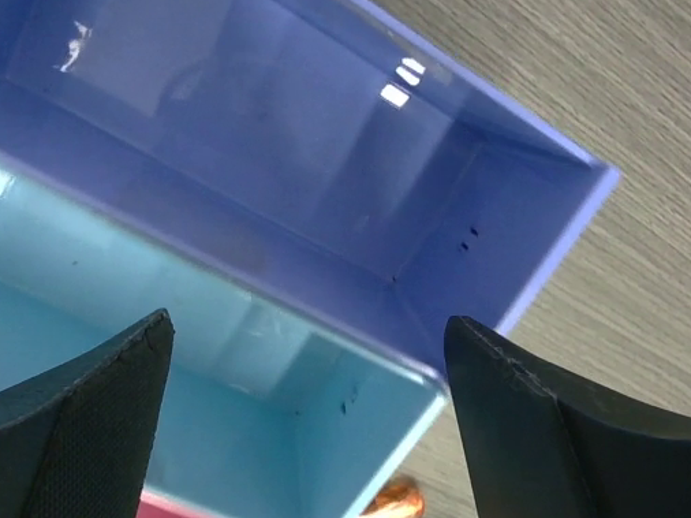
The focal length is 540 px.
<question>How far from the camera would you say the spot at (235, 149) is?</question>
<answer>8 inches</answer>
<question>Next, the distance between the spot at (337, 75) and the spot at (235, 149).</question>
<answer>2 inches</answer>
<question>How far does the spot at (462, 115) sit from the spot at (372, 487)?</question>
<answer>5 inches</answer>
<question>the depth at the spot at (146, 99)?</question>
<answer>7 inches</answer>
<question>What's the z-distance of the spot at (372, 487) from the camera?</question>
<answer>6 inches</answer>
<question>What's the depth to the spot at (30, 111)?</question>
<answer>6 inches</answer>
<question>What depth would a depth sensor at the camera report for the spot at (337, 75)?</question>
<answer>8 inches</answer>
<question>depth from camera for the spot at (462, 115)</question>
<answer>8 inches</answer>
